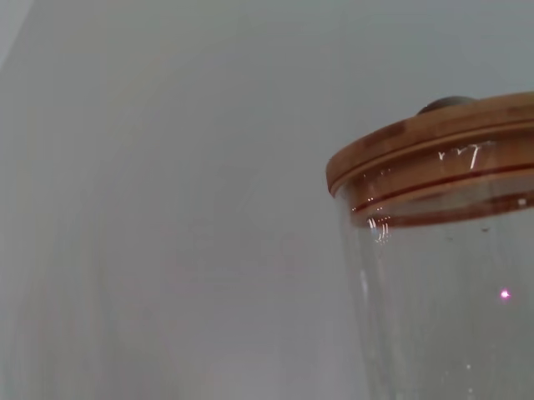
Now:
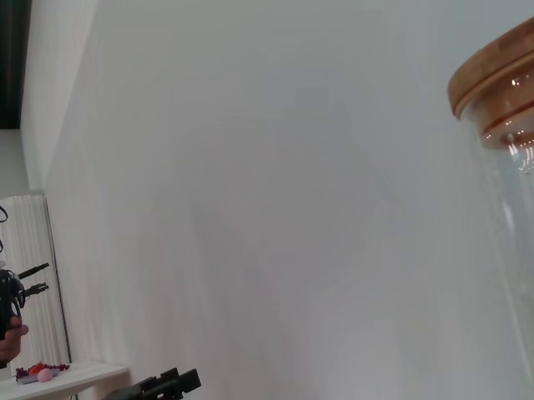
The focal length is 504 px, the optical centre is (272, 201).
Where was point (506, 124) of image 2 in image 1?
[371, 209]
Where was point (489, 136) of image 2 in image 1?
[356, 216]
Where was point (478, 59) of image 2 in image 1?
[348, 151]
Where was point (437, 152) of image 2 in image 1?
[326, 216]
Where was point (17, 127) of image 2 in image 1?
out of view
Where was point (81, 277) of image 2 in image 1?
out of view
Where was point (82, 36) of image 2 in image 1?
out of view
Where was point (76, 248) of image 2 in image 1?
out of view
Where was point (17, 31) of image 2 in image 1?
out of view
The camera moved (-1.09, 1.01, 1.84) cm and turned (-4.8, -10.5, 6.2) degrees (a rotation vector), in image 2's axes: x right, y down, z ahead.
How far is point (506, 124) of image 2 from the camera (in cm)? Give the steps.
Same point in image 1: (371, 209)
Lens distortion: small
Without the rotation = (371, 209) rotated by (4.8, 10.5, -6.2) degrees = (470, 149)
Shift in x = 470 − 506 = -36 px
Pixels from centre = 470 − 272 = 198 px
Depth = (focal length × move right − pixels from centre × move ahead) ÷ shift = (504 × (-1.09) − 198 × 1.84) ÷ (-36) = (-549.36 − 364.32) ÷ (-36) = -913.68 ÷ (-36) = 25.4 cm
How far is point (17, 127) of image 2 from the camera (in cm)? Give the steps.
Same point in image 1: out of view, so can't triangulate
Depth ≈ 584.0 cm
